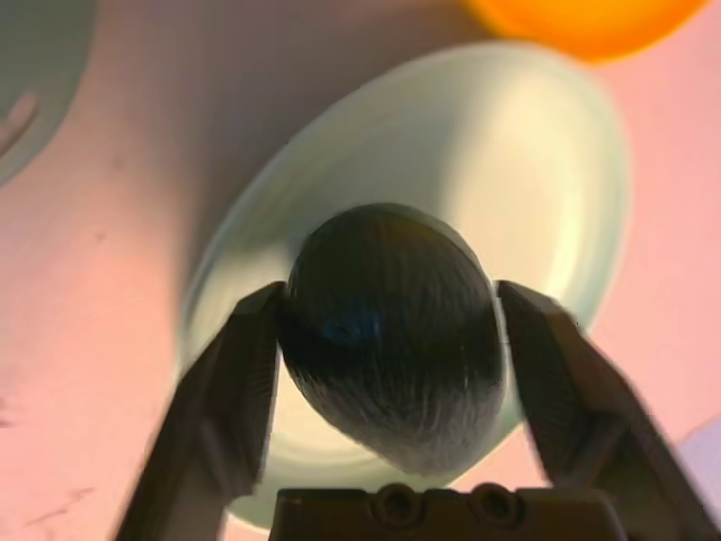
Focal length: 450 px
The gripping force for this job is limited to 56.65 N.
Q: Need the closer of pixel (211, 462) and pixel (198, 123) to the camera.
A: pixel (211, 462)
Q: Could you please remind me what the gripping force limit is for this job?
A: 56.65 N
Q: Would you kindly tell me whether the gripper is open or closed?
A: The gripper is partly open, with its fingers apart on either side of a dark, rounded object.
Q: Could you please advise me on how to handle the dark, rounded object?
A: Please hold it gently but securely on both sides, as it may bruise or slip because of its smooth, curved shape.
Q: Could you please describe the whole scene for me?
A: A dark, rounded object that looks like an avocado sits between two dark gripper fingers, above a pale mint green oval plate. The surface beneath is pinkish, with part of a bright orange object at the top right and a grey-green object at the top left. The background is blurry, and a shadow falls across part of the plate.
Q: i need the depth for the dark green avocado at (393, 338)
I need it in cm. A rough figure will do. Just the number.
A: 10
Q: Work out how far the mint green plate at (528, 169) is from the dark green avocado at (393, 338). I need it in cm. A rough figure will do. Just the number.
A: 11
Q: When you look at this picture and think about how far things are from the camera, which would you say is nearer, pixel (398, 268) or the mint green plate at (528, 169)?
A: pixel (398, 268)
